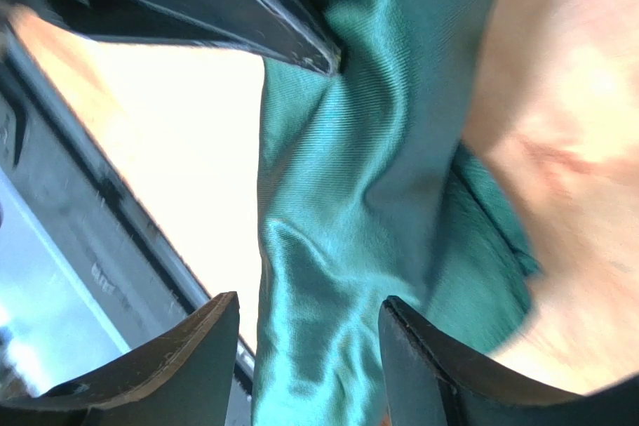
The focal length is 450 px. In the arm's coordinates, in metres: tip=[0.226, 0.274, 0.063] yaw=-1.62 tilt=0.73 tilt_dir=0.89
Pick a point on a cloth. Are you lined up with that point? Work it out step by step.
Cloth: at (387, 220)
Going straight down, the gripper lands at: (340, 276)
Error right in the picture ≈ 0.014 m
Error up in the picture ≈ 0.024 m
Picture right, in the arm's axes = (cos(yaw), sin(yaw)) = (cos(-1.62), sin(-1.62)) = (-0.049, -0.999)
Picture up, in the arm's axes = (-sin(yaw), cos(yaw)) = (0.999, -0.049)
Move = error right · picture right + error up · picture up = 0.014 · (-0.049, -0.999) + 0.024 · (0.999, -0.049) = (0.023, -0.015) m
Goal = tip + move = (0.226, 0.274) + (0.023, -0.015) = (0.249, 0.259) m
Distance to move = √(0.023² + (-0.015)²) = 0.027 m
Lined up (within 0.02 m)? 0.027 ≥ 0.02, so no
